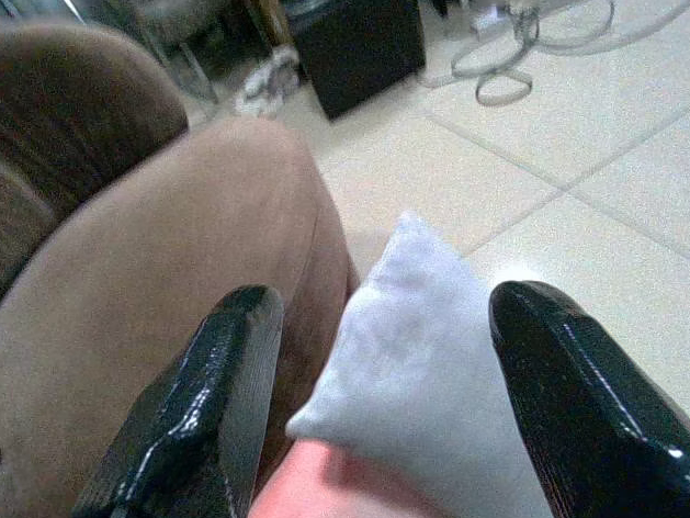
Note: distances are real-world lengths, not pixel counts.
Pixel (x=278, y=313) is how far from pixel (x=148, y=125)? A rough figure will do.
Approximately 33 inches.
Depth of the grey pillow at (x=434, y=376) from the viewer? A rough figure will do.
Approximately 16 inches.
